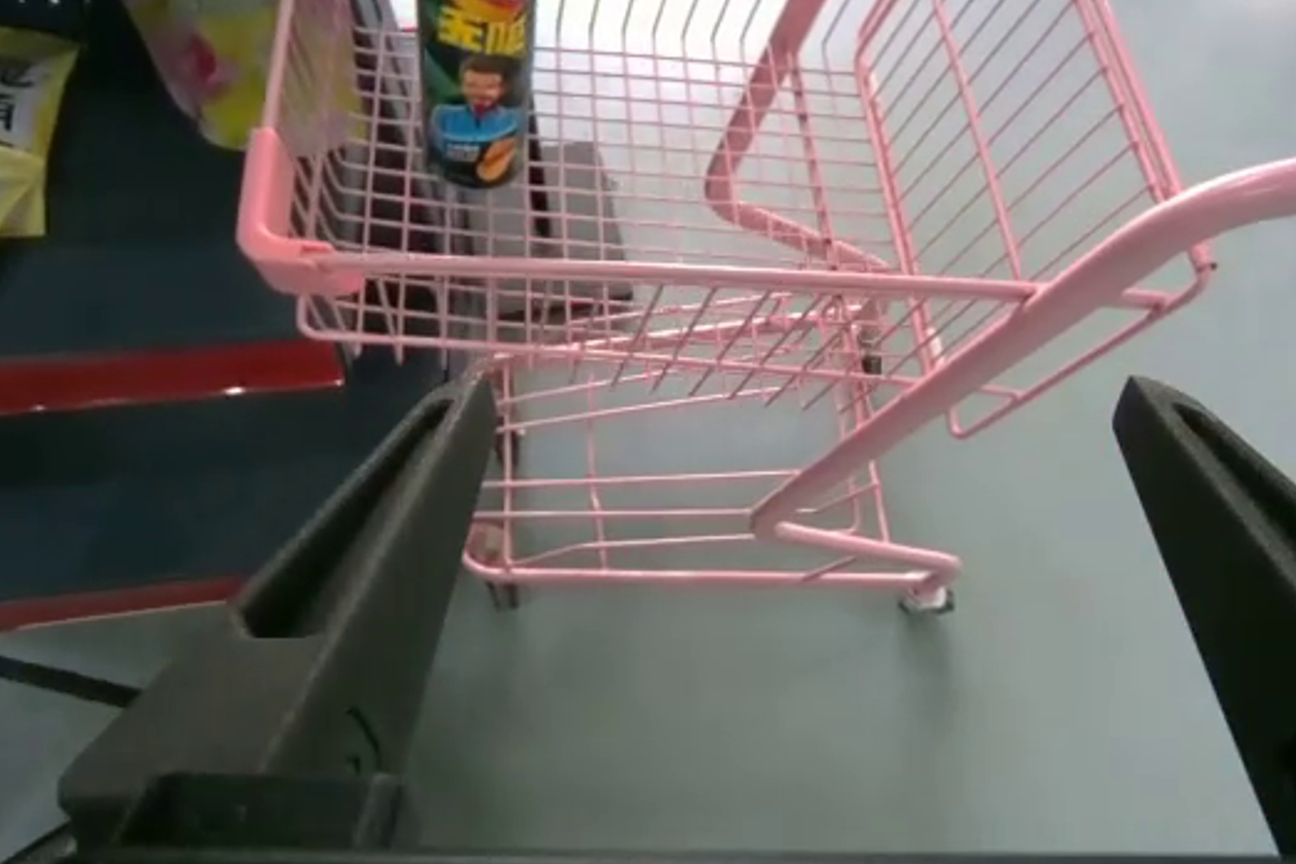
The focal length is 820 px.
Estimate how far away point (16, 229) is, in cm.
58.1
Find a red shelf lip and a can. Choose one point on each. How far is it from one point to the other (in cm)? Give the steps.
Red shelf lip: at (160, 376), depth ≈ 58.2 cm
Can: at (480, 127), depth ≈ 49.5 cm
Offset in the image plane ≈ 29.4 cm
Depth offset = 58.2 - 49.5 = 8.7 cm
Straight-line distance = √(offset in the image plane² + depth offset²) = √(29.4² + 8.7²) = 30.7 cm
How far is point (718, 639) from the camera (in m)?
1.082
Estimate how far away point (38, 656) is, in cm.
92.9
